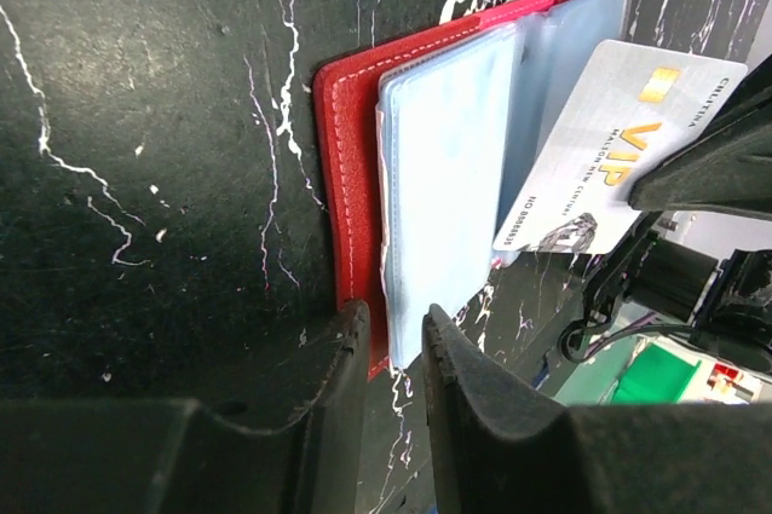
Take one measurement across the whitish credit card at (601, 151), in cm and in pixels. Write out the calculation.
Actual span ≈ 8.5 cm
Opposite edges: (528, 249), (677, 52)
Span in the image = √((677 - 528)² + (249 - 52)²) = 247 px
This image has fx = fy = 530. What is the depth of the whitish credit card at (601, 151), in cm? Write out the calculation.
Depth = focal length · actual span / span in the image = 530 · 8.5 / 247 = 18.2 cm
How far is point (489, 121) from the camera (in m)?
0.153
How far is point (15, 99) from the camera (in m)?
0.070
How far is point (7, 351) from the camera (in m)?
0.082
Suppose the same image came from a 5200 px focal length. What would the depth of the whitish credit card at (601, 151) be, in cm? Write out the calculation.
Depth = focal length · actual span / span in the image = 5200 · 8.5 / 247 = 178.9 cm
